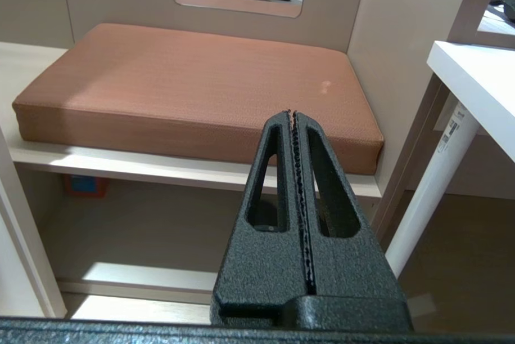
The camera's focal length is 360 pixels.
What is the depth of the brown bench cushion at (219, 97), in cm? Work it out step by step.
Real size ~ 66.6 cm
Edge pixels: (36, 78), (371, 113)
Size in the image = sqrt((371 - 36)**2 + (113 - 78)**2) = 337 px
Distance from the camera = focal length * real size / size in the image = 360 * 66.6 / 337 = 71.1 cm
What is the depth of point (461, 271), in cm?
106.6
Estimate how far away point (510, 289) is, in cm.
104.5
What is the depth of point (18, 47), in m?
0.99
